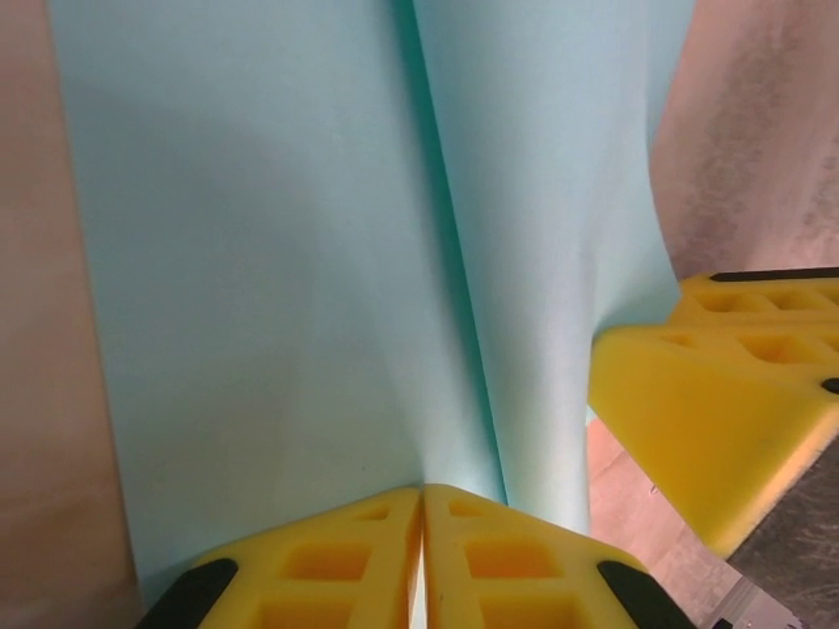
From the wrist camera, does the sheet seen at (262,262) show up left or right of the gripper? left
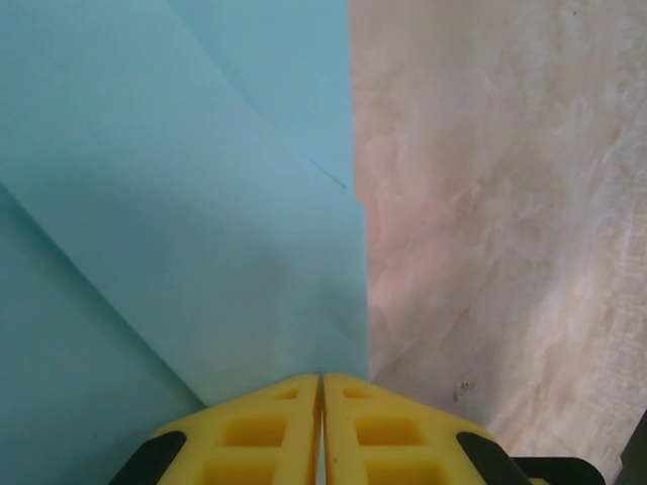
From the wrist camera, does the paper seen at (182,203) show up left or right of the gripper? left
